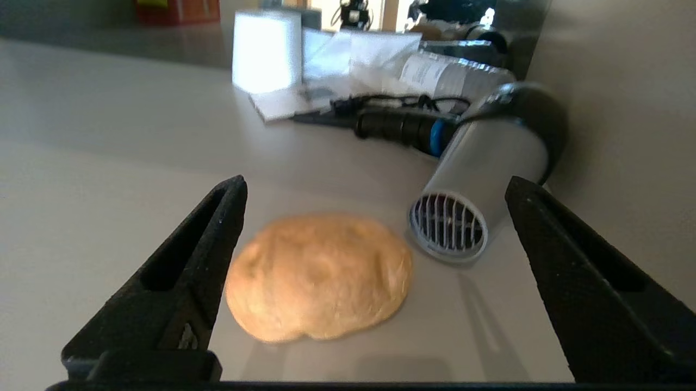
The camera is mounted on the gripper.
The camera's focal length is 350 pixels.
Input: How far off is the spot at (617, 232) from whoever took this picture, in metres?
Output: I'd estimate 0.241 m.
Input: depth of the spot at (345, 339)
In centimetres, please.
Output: 21.2 cm, roughly.
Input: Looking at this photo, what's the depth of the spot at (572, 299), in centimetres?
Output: Somewhere near 9.3 cm.
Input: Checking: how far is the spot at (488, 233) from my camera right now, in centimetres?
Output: It's 21.9 cm away.
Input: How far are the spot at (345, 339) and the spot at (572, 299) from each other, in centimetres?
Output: Looks like 14.7 cm.
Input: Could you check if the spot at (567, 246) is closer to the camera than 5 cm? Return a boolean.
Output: false
